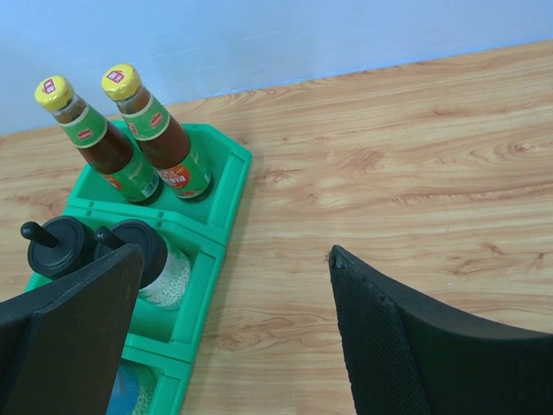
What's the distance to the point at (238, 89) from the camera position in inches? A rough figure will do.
21 inches

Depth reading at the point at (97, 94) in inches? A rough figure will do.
21 inches

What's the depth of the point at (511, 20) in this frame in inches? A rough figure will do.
18 inches

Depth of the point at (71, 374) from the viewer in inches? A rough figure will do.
4 inches

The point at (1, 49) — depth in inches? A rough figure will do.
18 inches

